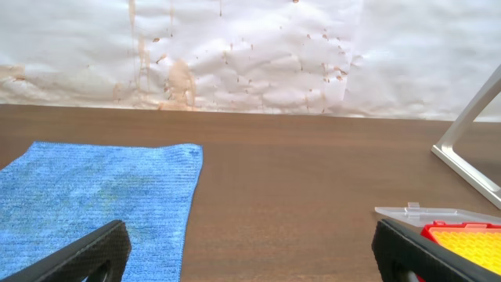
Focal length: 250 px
If the tip box at pixel x=463, y=240 were dragged vertically to the bottom of the photo, would the bottom-left quarter contain it? Answer: No.
After turning this image 90 degrees to the right, is the tip box at pixel x=463, y=240 in the bottom or top half? Answer: Bottom.
If this photo were printed and then turned round through a half circle, which side would the cloth at pixel x=95, y=204 be on, right or left? Answer: Right.
